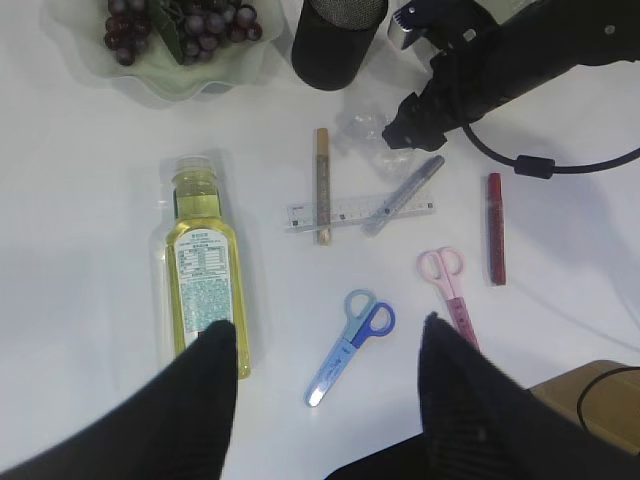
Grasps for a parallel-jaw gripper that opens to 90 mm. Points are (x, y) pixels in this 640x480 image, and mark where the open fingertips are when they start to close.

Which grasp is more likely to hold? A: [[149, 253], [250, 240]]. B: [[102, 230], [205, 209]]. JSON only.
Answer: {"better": "A", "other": "finger_hits_object"}

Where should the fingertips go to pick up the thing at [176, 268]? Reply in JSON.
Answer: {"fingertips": [[153, 254], [247, 243]]}

